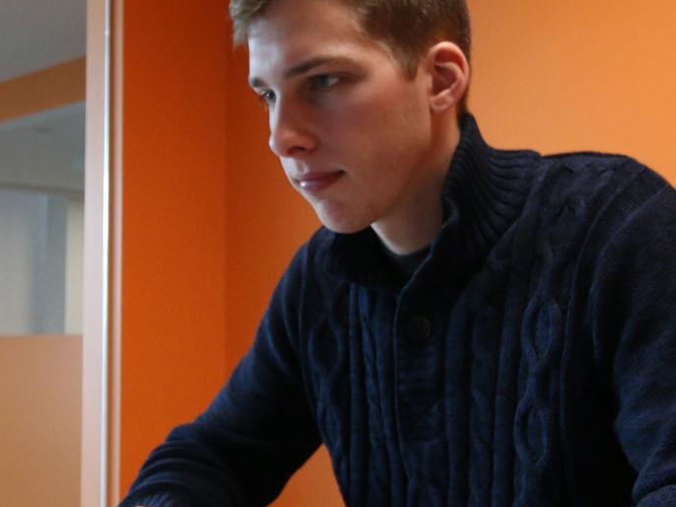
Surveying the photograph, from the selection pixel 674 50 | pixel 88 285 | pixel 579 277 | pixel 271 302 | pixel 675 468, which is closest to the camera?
pixel 675 468

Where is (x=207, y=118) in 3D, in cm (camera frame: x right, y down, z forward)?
(-33, -34, 302)

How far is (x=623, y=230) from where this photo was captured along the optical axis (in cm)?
106

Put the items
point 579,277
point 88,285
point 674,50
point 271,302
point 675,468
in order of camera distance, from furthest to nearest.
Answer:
point 88,285
point 674,50
point 271,302
point 579,277
point 675,468

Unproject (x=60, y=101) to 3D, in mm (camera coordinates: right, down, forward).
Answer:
(-703, -386, 2968)

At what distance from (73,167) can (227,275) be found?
48 cm

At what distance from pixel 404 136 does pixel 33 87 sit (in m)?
2.02

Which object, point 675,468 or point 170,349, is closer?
point 675,468

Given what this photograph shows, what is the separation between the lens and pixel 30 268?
2.93 m

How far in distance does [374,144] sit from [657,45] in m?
1.27

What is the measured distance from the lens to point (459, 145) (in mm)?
1200

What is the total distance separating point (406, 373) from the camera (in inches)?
48.4

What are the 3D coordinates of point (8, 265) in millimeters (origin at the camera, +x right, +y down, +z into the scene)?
(-816, 32, 2908)

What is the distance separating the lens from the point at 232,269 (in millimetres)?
3024

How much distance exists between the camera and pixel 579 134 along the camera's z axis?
2356mm

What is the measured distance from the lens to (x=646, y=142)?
2259 mm

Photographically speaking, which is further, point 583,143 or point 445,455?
point 583,143

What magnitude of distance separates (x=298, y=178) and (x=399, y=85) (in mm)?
132

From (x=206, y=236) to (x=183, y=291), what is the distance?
16 cm

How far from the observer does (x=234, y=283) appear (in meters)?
3.02

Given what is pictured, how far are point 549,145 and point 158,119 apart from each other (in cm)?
100

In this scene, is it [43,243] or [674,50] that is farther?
[43,243]

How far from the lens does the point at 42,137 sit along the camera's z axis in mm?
2975
